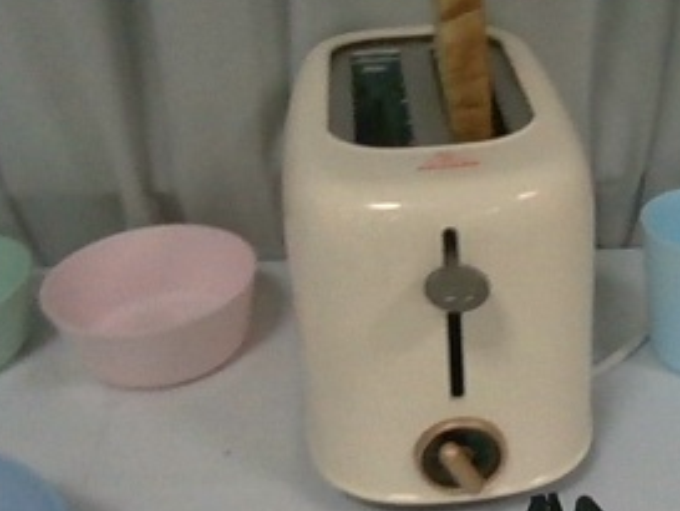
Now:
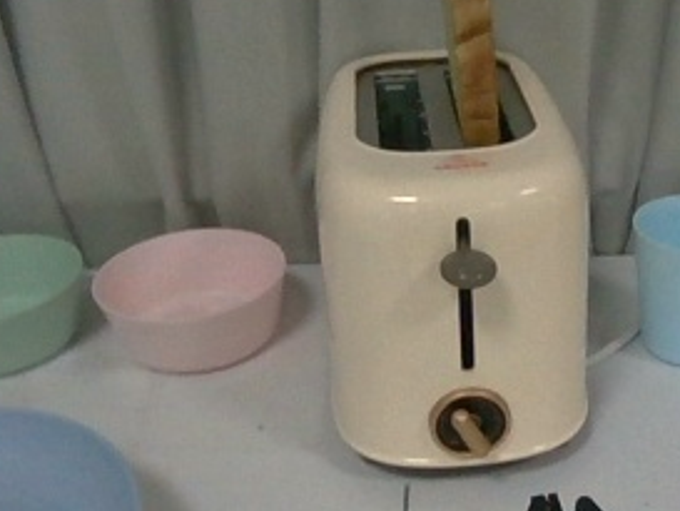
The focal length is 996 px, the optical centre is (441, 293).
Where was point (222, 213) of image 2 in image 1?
[187, 203]
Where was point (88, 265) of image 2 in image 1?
[39, 264]
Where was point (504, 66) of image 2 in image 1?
[496, 44]
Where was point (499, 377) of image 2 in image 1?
[493, 405]
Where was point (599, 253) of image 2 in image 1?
[602, 248]
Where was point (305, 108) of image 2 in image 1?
[276, 86]
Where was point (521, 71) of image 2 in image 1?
[516, 49]
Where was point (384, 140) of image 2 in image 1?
[361, 132]
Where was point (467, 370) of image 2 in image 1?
[456, 398]
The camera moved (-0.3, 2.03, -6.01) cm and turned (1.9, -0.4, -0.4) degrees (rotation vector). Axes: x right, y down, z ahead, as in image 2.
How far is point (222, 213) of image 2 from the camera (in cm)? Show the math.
Same point in image 1: (187, 203)
Lens distortion: small
With the camera's turn undone = (187, 203) rotated by (-1.9, 0.4, 0.4) degrees = (196, 235)
Shift in x = 196 - 222 = -26 px
Pixels from centre = 196 - 441 = -245 px
Depth = (focal length * move right - pixels from centre * move ahead) / shift = (996 * (-0.3) - (-245) * (-6.01)) / (-26) = (-298.8 - 1472.45) / (-26) = -1771.25 / (-26) = 68.1 cm
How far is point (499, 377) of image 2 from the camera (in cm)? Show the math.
Same point in image 1: (493, 405)
Lens distortion: small
With the camera's turn undone = (493, 405) rotated by (-1.9, 0.4, 0.4) degrees = (499, 439)
Shift in y = 439 - 377 = 62 px
Pixels from centre = 439 - 293 = 146 px
Depth = (focal length * move down - pixels from centre * move ahead) / shift = (996 * 2.03 - 146 * (-6.01)) / 62 = (2021.88 - (-877.46)) / 62 = 2899.34 / 62 = 46.8 cm
